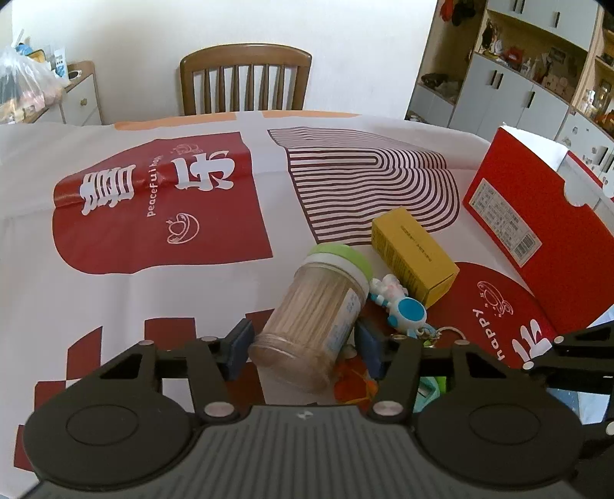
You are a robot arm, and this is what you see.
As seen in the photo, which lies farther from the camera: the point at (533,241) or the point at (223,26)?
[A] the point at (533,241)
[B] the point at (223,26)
B
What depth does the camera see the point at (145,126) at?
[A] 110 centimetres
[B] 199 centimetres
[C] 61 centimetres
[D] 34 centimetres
D
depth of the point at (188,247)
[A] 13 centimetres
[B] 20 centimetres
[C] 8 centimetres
B
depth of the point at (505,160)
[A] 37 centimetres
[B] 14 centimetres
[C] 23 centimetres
C
